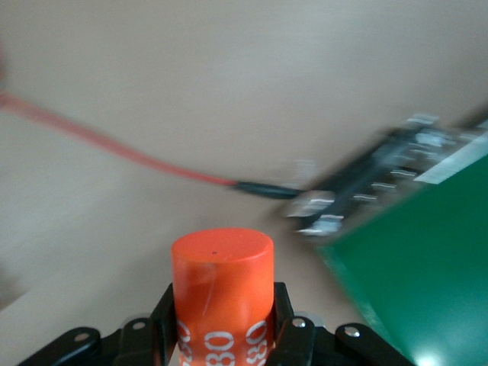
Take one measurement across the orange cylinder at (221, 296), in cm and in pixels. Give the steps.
True size ≈ 4.3 cm
Opposite edges: (174, 296), (273, 296)
Apparent size = 273 − 174 = 99 px
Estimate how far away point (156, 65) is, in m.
0.226
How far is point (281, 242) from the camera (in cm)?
25.9
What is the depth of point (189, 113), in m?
0.235
